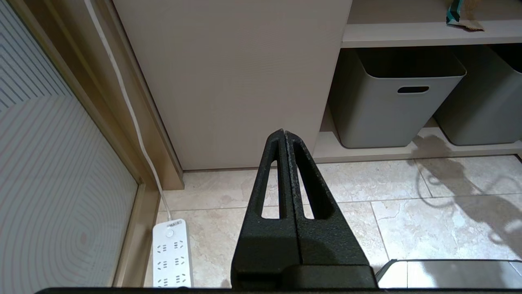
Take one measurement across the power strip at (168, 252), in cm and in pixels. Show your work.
Physical span ≈ 9.4 cm
Endpoints: (153, 253), (189, 252)
Span in pixels = √((189 − 153)² + (253 − 252)²) = 36 px
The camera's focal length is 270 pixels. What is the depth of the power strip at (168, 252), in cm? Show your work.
Depth = focal length × physical span / span in pixels = 270 × 9.4 / 36 = 70.5 cm
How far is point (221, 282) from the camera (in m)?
0.675
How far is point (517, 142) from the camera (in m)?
0.866
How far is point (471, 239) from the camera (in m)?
0.727
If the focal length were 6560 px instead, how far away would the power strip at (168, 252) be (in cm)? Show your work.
Depth = focal length × physical span / span in pixels = 6560 × 9.4 / 36 = 1712.9 cm
